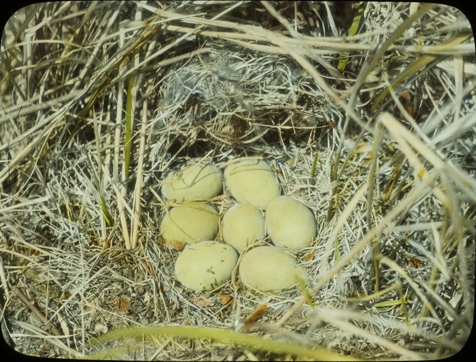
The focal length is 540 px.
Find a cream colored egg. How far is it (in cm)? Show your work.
Pixel: (270, 269)
Edge pixels: (240, 265), (307, 274)
Size in the image = sqrt((307 - 240)**2 + (274 - 265)**2) = 68 px
Real size ~ 5.7 cm
Distance from the camera = focal length * real size / size in the image = 540 * 5.7 / 68 = 45.3 cm
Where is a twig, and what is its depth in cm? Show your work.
Pixel: (35, 311)
Edge pixels: (13, 287), (59, 335)
Size in the image = sqrt((59 - 13)**2 + (335 - 287)**2) = 66 px
Real size ~ 5.6 cm
Distance from the camera = focal length * real size / size in the image = 540 * 5.6 / 66 = 45.8 cm
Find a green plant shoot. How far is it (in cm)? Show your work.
Pixel: (128, 127)
Edge pixels: (126, 177), (131, 75)
Size in the image = sqrt((131 - 126)**2 + (177 - 75)**2) = 102 px
Real size ~ 8.9 cm
Distance from the camera = focal length * real size / size in the image = 540 * 8.9 / 102 = 47.1 cm
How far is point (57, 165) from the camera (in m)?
0.48
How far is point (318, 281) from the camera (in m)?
0.47
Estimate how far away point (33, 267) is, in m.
0.47
